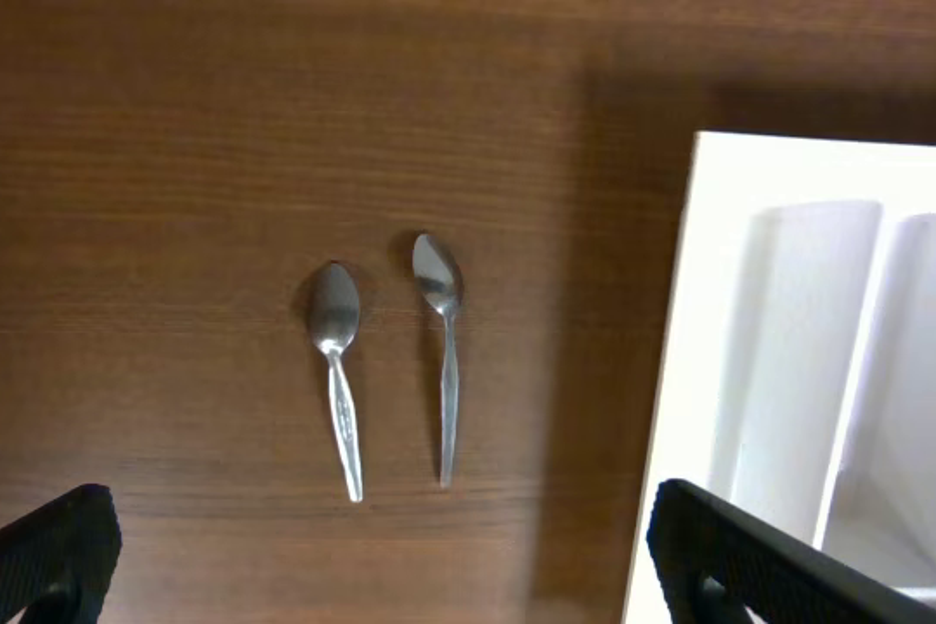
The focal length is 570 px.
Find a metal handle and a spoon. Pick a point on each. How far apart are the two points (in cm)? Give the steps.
Metal handle: at (342, 404), depth ≈ 30.3 cm
Spoon: at (335, 309), depth ≈ 29.2 cm
Offset in the image plane ≈ 5.1 cm
Depth offset = 30.3 − 29.2 = 1.1 cm
Total distance = √(offset in the image plane² + depth offset²) = √(5.1² + 1.1²) = 5.2 cm
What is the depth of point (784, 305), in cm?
28.4
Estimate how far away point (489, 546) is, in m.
0.32
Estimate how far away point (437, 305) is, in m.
0.30
